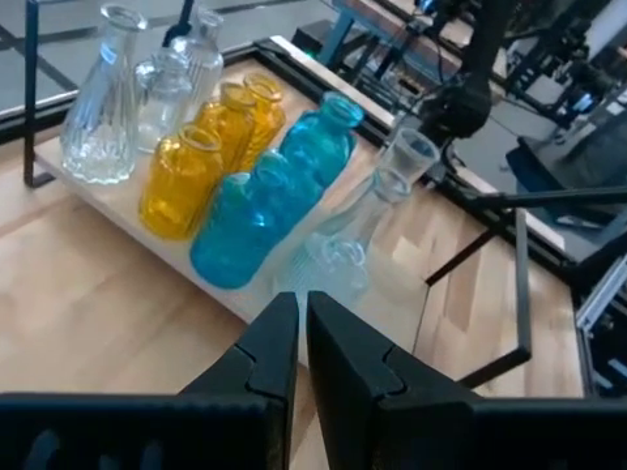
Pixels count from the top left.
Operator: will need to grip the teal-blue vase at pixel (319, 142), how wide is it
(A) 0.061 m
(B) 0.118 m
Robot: A
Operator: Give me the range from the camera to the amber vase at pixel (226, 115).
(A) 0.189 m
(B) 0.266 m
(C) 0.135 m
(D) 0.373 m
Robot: D
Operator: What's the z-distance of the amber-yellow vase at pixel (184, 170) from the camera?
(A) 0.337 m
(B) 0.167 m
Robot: A
